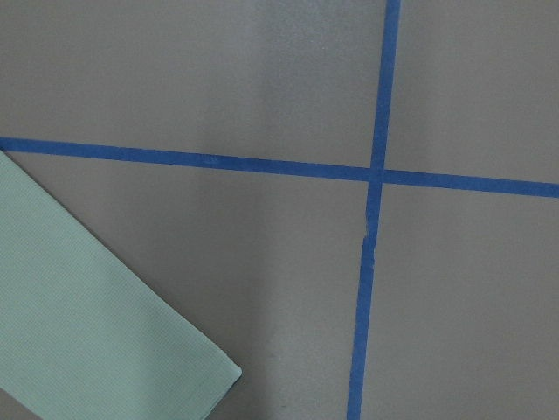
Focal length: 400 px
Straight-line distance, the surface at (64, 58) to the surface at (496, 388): 403 mm.
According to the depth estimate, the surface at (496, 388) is 297 mm from the camera.
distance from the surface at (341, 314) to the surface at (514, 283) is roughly 128 mm
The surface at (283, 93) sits 296 mm from the camera.
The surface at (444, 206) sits 294 mm from the camera.
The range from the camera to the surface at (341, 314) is 298 mm.
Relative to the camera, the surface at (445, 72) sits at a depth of 292 mm.
